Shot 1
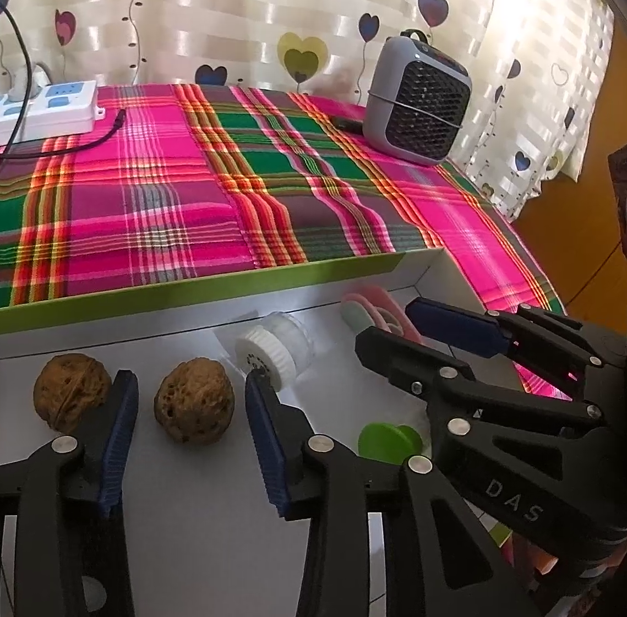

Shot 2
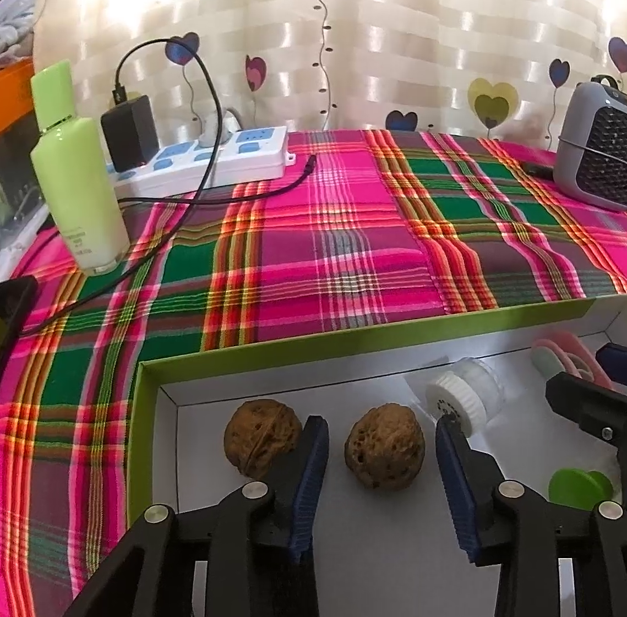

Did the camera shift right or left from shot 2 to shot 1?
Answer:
right
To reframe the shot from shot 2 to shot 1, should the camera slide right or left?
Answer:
right
